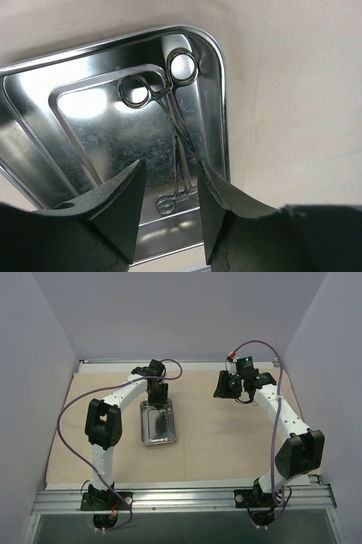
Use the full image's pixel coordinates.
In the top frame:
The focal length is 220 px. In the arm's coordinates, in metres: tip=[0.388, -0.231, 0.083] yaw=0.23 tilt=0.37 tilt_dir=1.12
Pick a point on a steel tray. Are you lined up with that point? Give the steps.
Steel tray: at (96, 130)
Spot straight below the gripper: (158, 119)
Offset right in the picture ≈ -0.055 m
Offset up in the picture ≈ -0.005 m
Picture right, in the arm's axes = (cos(yaw), sin(yaw)) = (cos(0.23), sin(0.23)) = (0.974, 0.228)
Picture up, in the arm's axes = (-sin(yaw), cos(yaw)) = (-0.228, 0.974)
Move = offset right * picture right + offset up * picture up = -0.055 * (0.974, 0.228) + (-0.005) * (-0.228, 0.974) = (-0.052, -0.017) m
New position = tip + move = (0.388, -0.231) + (-0.052, -0.017) = (0.336, -0.248) m
Length of the move = sqrt((-0.052)^2 + (-0.017)^2) = 0.055 m
Lined up (within 0.02 m)? 0.055 >= 0.02, so no
